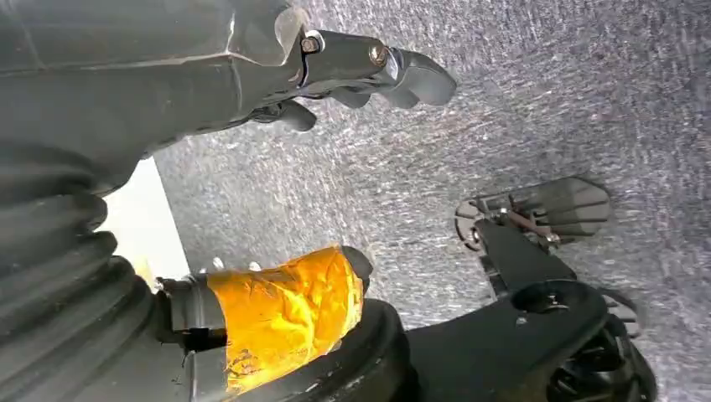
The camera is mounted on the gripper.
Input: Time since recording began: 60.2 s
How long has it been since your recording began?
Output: 60.2 seconds
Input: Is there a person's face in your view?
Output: No, there is no face in view.
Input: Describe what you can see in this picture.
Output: Dark robot parts, including a mechanical hand and a part wrapped in shiny orange material, are seen against a speckled grey surface.
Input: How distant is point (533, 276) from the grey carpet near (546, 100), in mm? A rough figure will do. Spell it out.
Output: Three hundred sixty-seven millimetres.
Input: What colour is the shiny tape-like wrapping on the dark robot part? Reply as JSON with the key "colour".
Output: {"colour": "orange"}
